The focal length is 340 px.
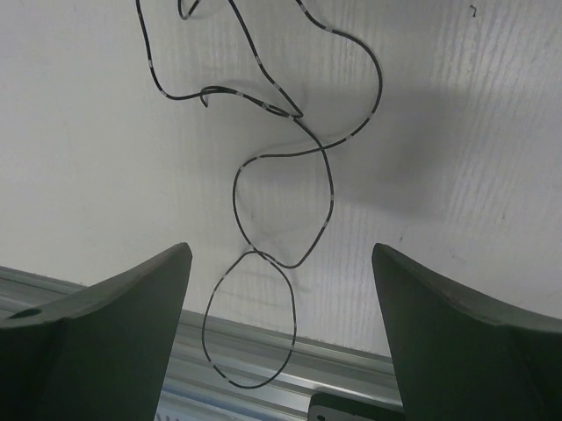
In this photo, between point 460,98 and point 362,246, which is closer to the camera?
point 460,98

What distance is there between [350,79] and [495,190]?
83mm

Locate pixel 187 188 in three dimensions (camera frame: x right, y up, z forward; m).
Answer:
(-0.056, 0.016, 0.204)

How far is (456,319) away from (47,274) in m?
0.314

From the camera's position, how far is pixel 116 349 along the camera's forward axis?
0.276ft

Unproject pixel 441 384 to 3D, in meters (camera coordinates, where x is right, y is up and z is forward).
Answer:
(0.040, -0.043, 0.086)

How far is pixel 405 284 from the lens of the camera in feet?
0.363

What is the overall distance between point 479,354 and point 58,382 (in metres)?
0.082

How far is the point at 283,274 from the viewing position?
0.211m

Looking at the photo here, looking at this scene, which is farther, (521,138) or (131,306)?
(521,138)

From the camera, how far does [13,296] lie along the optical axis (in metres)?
0.314

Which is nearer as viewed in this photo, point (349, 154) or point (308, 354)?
point (349, 154)

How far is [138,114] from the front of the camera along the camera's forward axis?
0.631ft

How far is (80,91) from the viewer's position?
0.647ft

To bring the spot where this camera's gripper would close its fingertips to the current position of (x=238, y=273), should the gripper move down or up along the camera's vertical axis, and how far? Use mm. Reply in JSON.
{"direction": "down", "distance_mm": 20}

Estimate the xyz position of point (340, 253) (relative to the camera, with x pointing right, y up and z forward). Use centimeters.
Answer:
(3.3, -2.1, 19.3)

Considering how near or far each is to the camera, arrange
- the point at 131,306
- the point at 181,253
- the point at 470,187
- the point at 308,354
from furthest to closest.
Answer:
the point at 308,354, the point at 470,187, the point at 181,253, the point at 131,306

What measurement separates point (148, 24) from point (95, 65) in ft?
0.140

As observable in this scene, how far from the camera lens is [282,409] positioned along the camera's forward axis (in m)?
0.272

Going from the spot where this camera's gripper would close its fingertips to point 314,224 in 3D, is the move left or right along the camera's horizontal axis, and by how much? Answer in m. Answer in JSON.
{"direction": "right", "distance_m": 0.020}

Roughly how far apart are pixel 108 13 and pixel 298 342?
0.223 metres

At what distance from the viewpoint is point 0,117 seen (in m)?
0.224

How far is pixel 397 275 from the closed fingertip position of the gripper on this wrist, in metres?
0.052

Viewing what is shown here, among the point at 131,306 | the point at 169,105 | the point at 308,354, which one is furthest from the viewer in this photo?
the point at 308,354

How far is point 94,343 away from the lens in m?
0.075

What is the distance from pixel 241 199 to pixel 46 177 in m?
0.147

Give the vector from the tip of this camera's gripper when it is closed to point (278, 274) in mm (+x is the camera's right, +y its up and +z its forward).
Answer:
(-1, -20, 63)
